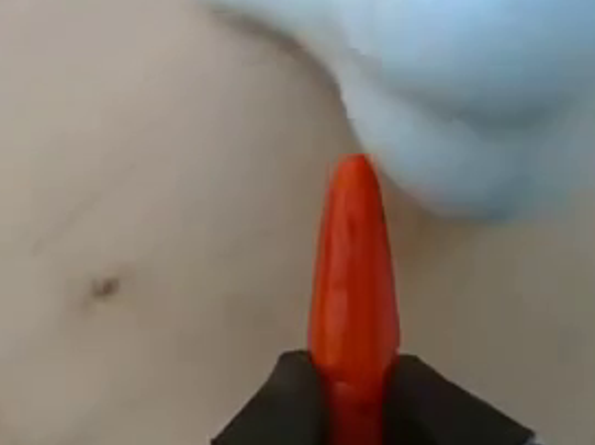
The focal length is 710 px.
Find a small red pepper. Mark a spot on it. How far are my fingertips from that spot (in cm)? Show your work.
Where the fingertips would meet: pixel (348, 398), depth: about 11.0 cm
Small red pepper: pixel (352, 334), depth: about 9.7 cm
Ahead = object depth - fingertip depth = 9.7 - 11.0 = -1.3 cm
Right of the fingertips: about -0.1 cm
Down from the fingertips: about -1.1 cm
Straight-line distance = sqrt(ahead^2 + right^2 + down^2) = sqrt((-1.3)^2 + (-0.1)^2 + (-1.1)^2) = 1.7 cm
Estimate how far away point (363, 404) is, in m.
0.10
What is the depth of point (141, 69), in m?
0.13
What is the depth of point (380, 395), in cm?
9.6
